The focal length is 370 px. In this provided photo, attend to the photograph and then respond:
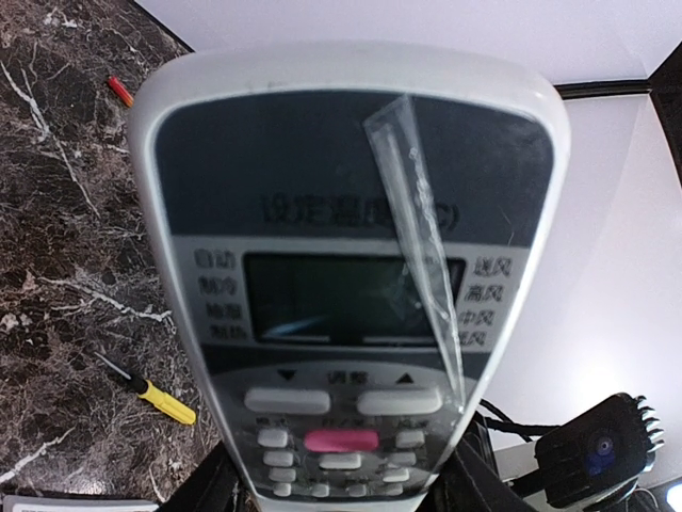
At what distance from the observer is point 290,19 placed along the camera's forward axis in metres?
0.47

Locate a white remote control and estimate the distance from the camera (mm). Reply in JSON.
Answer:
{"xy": [352, 192], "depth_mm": 45}

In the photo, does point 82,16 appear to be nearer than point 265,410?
No

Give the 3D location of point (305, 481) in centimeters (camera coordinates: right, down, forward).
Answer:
(-0.7, 5.5, 7.9)

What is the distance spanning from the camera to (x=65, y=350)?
0.23m

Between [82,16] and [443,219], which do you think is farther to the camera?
[82,16]

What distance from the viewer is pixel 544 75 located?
65.5 centimetres

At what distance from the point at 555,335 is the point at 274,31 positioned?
0.80m

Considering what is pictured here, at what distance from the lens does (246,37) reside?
1.614 feet

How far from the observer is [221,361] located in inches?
2.31

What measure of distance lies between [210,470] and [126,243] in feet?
1.01

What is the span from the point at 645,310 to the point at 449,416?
88.1cm

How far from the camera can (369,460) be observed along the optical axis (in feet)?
0.24

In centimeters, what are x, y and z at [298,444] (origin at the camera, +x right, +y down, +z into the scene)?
(-0.7, 3.9, 6.9)

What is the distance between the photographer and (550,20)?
18.65 inches

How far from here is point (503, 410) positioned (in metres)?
0.69

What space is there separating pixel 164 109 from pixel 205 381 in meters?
0.05

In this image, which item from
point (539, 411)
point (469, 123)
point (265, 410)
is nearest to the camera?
point (469, 123)

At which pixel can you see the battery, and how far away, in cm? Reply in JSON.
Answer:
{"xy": [119, 91], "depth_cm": 31.3}
